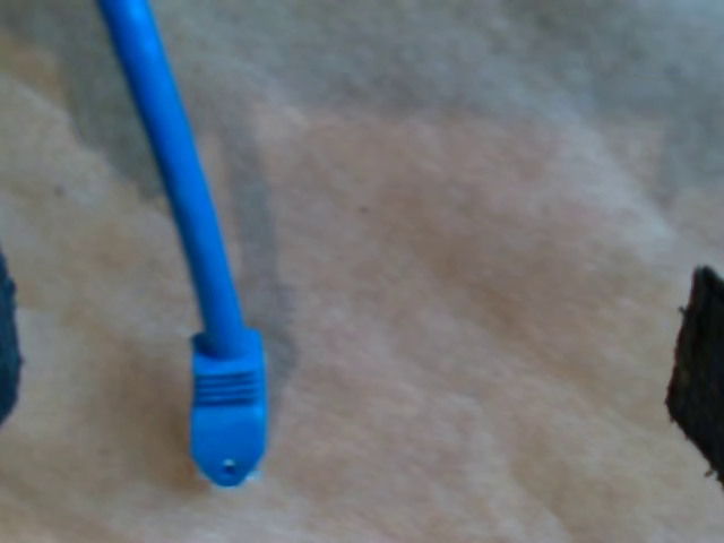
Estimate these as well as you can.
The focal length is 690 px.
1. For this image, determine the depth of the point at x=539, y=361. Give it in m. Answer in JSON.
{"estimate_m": 0.129}
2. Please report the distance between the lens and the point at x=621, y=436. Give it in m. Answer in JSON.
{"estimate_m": 0.138}
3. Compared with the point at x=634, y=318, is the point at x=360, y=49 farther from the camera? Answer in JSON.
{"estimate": false}
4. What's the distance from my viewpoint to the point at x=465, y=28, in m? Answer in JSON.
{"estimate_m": 0.102}
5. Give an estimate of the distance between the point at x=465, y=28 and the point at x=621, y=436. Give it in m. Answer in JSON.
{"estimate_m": 0.085}
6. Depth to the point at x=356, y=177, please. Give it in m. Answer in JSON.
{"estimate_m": 0.112}
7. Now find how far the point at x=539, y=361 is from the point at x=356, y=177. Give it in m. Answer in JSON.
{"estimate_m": 0.050}
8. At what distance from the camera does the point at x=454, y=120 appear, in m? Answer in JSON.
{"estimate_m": 0.108}
